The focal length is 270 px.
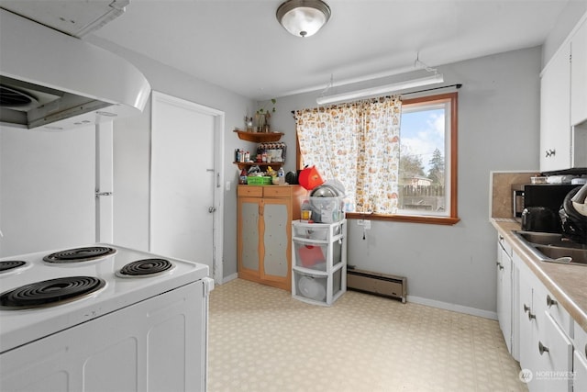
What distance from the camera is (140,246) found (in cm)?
258

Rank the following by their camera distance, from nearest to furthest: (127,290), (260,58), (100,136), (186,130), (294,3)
(127,290), (294,3), (100,136), (260,58), (186,130)

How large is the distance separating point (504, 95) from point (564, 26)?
0.69 m

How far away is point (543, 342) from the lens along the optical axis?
115cm

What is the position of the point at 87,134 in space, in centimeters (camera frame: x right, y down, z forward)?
(-151, -45, 201)

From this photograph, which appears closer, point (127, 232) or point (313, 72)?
point (127, 232)

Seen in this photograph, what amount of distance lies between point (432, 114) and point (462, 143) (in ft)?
1.49

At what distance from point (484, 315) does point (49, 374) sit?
313cm

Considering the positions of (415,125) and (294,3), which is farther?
(415,125)

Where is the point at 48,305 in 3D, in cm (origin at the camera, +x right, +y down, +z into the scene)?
(-70, 31, 79)

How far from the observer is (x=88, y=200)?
2.03 meters

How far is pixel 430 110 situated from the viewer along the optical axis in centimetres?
289

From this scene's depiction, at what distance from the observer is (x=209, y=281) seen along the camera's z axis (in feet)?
3.98

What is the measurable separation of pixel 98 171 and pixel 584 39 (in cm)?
319

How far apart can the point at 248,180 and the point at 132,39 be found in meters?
1.83

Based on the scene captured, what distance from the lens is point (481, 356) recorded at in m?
1.96

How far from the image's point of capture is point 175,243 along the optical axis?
118 inches

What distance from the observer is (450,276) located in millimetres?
2732

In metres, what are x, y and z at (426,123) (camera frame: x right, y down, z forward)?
(1.41, -0.77, 2.91)

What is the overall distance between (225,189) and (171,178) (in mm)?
703

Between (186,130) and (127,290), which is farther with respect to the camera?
(186,130)

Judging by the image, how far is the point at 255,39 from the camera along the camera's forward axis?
2236 mm

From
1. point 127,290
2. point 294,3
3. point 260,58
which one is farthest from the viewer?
point 260,58
